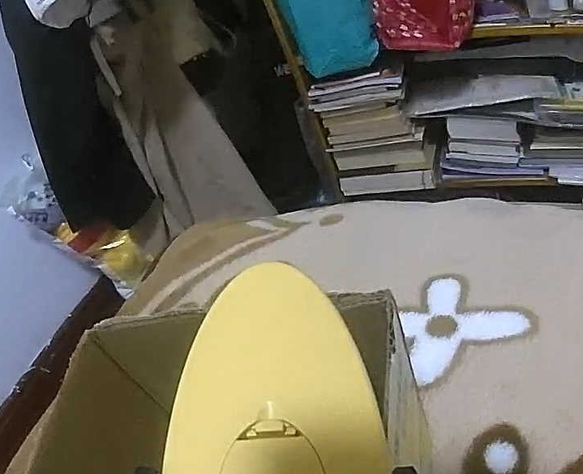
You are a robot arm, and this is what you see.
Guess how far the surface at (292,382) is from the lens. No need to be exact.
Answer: 11 cm.
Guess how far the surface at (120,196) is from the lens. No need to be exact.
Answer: 99 cm.
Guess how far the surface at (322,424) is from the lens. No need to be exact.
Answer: 11 cm.
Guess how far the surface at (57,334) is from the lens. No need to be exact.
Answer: 113 cm.
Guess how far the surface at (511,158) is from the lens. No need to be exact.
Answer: 95 cm.
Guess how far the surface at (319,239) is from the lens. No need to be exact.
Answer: 43 cm.
